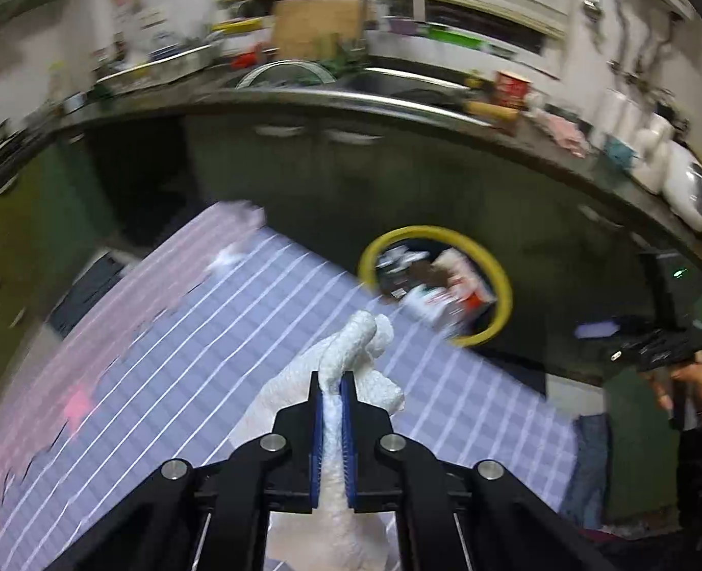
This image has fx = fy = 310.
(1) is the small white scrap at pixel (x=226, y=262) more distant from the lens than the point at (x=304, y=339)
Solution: Yes.
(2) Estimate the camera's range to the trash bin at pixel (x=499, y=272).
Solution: 47.9 cm or so.
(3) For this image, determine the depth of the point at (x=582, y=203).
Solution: Estimated at 56.6 cm.
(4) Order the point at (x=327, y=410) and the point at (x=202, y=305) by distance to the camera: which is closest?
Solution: The point at (x=327, y=410) is in front.
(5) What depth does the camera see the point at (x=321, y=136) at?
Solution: Approximately 66.8 cm.
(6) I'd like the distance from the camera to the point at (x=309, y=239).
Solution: I'd say 94.3 cm.
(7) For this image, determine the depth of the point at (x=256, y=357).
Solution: 30.5 cm, roughly.
